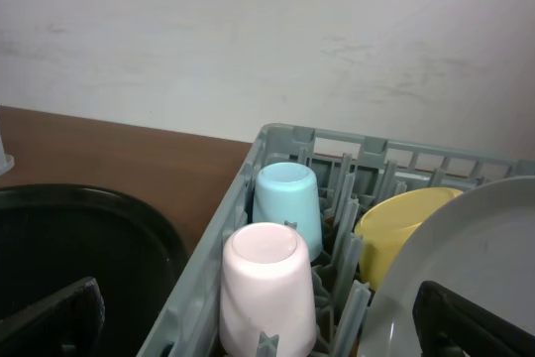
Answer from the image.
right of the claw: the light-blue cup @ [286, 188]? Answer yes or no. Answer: Yes.
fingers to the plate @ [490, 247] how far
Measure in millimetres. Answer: 174 mm.
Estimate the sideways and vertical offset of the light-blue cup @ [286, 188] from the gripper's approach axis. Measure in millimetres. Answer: 28 mm right, 57 mm down.
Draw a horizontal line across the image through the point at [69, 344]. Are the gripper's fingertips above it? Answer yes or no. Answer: Yes.
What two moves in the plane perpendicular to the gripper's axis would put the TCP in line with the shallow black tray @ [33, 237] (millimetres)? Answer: 245 mm left, 134 mm down.
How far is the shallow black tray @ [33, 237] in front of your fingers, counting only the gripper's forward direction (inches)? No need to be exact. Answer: 9 in.
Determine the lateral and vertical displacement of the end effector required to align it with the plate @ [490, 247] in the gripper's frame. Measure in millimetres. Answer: 143 mm right, 47 mm down.
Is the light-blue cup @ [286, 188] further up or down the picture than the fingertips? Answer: Up.
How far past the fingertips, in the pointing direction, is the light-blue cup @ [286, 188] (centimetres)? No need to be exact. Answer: 19 cm.
